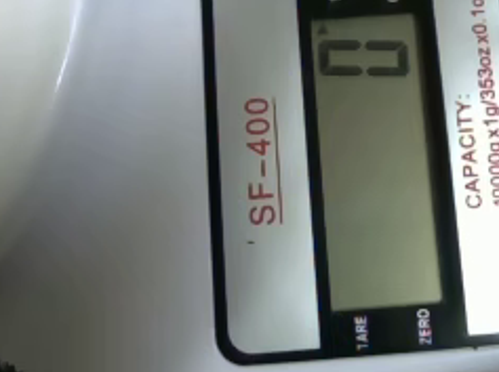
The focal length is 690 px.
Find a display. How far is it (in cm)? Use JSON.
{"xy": [365, 47], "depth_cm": 12.5}
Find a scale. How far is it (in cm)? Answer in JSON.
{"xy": [234, 164], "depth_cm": 12.0}
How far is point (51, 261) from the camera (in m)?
0.12
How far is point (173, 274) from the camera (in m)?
0.12
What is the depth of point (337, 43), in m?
0.12
